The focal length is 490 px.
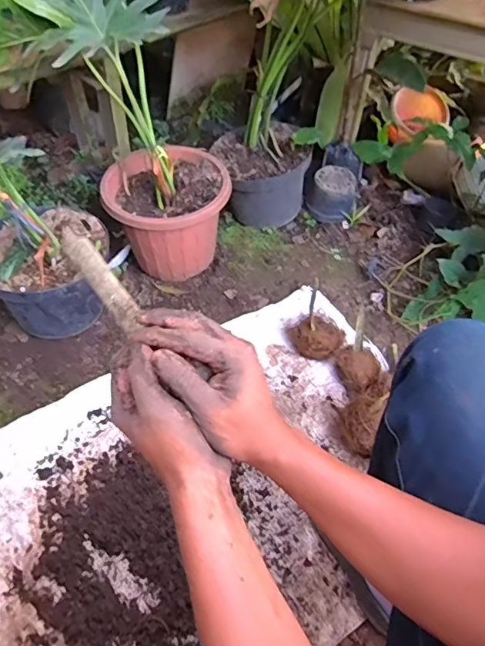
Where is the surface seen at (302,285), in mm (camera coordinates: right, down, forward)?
(145, -91, 1191)

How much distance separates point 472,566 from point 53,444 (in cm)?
76.7

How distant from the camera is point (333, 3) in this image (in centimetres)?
147.4

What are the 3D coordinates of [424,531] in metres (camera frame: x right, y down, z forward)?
(0.142, 0.163, 0.383)

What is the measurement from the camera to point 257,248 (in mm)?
1323

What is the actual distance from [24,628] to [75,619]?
0.074 metres

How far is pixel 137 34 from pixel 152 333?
73.0cm

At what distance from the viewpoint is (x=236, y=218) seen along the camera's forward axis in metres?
1.390

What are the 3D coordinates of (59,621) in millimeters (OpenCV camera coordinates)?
(-267, 437, 717)

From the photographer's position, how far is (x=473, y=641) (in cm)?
35.3

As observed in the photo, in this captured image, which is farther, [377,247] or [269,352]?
[377,247]

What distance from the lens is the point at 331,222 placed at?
4.656ft

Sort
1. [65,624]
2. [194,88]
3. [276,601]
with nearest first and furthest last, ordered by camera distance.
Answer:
[276,601] < [65,624] < [194,88]

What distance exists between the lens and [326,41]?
5.007 feet

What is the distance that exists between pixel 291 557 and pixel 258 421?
0.489 metres

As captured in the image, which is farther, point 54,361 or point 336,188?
point 336,188

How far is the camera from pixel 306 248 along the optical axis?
133.9 cm

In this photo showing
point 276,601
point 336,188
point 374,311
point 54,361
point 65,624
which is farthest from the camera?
point 336,188

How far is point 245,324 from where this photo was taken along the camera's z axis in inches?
44.73

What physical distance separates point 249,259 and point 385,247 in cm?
38.1

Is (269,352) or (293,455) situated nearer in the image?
(293,455)

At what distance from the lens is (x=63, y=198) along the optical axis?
1.383 meters

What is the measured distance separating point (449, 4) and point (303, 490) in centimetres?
121.9
